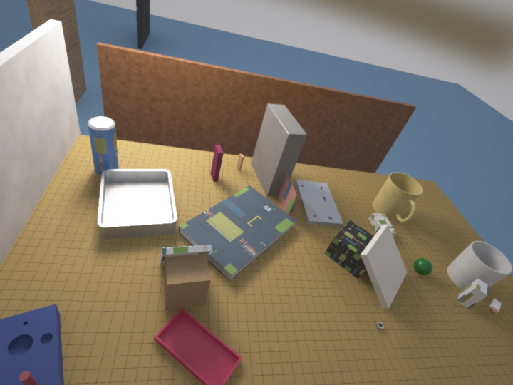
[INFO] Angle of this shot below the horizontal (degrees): 40
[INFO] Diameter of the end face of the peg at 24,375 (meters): 0.01
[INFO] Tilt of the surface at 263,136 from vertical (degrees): 0
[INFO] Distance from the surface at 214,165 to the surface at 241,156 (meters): 0.09
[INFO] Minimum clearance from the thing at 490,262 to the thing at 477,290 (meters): 0.01
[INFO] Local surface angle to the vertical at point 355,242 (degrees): 90
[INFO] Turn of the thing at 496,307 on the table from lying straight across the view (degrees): 44
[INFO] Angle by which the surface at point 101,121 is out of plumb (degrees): 90
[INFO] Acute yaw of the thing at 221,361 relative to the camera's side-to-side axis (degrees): 33
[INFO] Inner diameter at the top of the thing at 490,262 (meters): 0.09
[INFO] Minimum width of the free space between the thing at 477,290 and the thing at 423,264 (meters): 0.08
